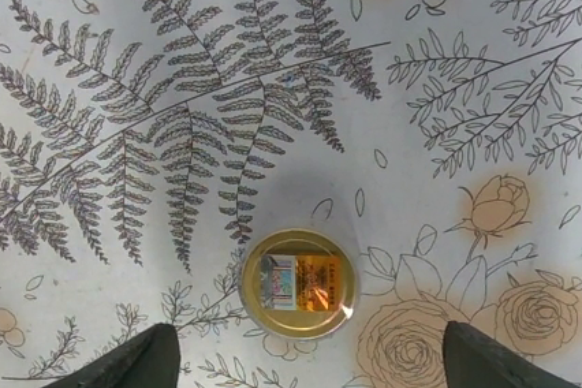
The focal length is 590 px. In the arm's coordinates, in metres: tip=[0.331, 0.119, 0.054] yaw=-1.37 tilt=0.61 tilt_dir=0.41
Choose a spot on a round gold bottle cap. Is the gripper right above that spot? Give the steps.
Round gold bottle cap: at (297, 288)
Spot straight below the gripper: (328, 291)
Error right in the picture ≈ -0.010 m
Error up in the picture ≈ 0.000 m
Picture right, in the arm's axes = (cos(yaw), sin(yaw)) = (cos(-1.37), sin(-1.37)) = (0.199, -0.980)
Picture up, in the arm's axes = (-sin(yaw), cos(yaw)) = (0.980, 0.199)
Move = error right × picture right + error up × picture up = -0.010 × (0.199, -0.980) + 0.000 × (0.980, 0.199) = (-0.002, 0.010) m
New position = tip + move = (0.331, 0.119) + (-0.002, 0.010) = (0.329, 0.129) m
Distance to move = √((-0.002)² + 0.010²) = 0.010 m
Lined up (within 0.02 m)? 0.010 < 0.02, so yes
